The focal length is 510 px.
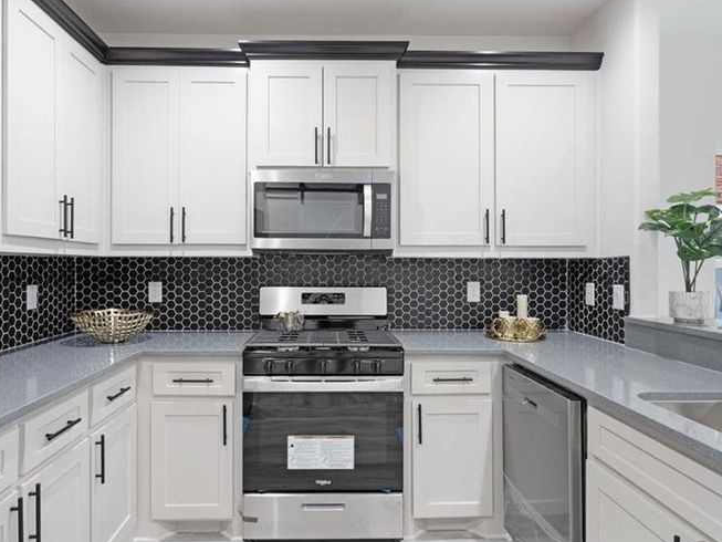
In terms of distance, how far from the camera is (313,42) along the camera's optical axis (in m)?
2.58

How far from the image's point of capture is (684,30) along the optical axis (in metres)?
3.18

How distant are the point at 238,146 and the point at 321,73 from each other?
57cm

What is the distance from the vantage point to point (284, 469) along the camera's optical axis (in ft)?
7.69

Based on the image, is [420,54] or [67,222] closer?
[67,222]

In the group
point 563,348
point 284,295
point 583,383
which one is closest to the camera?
point 583,383

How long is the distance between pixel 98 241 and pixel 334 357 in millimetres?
1355

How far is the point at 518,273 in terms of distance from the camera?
10.4 feet

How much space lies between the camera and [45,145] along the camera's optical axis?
1.97 metres

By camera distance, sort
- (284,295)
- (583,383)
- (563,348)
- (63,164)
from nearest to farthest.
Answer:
1. (583,383)
2. (63,164)
3. (563,348)
4. (284,295)

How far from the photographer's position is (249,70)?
2.63m

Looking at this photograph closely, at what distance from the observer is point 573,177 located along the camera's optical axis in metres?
2.82

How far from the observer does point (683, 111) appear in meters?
3.42

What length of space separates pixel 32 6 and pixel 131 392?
1609 mm

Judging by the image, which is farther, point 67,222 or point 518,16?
point 518,16

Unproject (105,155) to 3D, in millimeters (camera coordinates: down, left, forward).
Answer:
(-605, 1338, 2573)

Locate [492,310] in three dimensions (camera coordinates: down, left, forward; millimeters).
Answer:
(236, -786, 3129)

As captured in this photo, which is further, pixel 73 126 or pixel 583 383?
pixel 73 126

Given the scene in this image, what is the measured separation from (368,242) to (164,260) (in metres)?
1.25

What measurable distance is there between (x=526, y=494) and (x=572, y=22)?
251 centimetres

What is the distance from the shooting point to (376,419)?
7.86 ft

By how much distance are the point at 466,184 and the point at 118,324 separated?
6.35ft

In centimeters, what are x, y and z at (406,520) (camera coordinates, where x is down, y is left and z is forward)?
(119, -21, 246)
